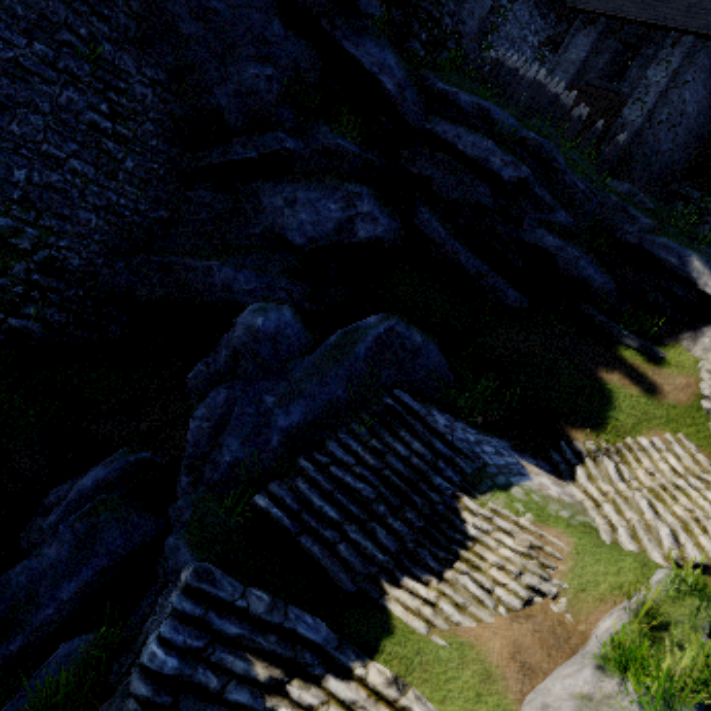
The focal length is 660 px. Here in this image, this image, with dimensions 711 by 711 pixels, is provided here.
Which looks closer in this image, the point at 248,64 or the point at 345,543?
the point at 345,543

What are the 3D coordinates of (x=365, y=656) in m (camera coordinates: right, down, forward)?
(0.18, 4.15, 8.94)

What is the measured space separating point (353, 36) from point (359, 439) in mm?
10021

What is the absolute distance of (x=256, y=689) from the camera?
822 centimetres

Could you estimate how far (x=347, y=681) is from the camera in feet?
28.1

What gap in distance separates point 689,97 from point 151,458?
2060 centimetres

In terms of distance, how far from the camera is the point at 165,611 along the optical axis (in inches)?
350

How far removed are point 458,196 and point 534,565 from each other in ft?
31.9

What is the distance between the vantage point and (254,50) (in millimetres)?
15816

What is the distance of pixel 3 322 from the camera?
15818 millimetres

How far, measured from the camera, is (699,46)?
70.0ft

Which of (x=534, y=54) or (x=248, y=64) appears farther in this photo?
(x=534, y=54)

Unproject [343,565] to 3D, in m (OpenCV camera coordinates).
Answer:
(-0.15, 3.34, 10.37)

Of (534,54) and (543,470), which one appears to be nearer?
(543,470)

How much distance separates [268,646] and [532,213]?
1226 cm

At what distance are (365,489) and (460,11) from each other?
1458cm

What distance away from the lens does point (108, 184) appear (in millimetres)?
15997

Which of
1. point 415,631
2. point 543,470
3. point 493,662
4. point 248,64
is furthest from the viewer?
point 248,64

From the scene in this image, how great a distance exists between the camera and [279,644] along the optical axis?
8574mm

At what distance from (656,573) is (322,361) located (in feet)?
23.1

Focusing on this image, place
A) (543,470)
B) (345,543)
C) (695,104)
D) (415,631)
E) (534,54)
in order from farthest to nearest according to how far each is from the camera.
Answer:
1. (534,54)
2. (695,104)
3. (543,470)
4. (345,543)
5. (415,631)

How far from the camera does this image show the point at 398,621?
9531 mm

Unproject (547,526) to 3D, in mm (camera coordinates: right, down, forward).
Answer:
(3390, 3017, 11124)
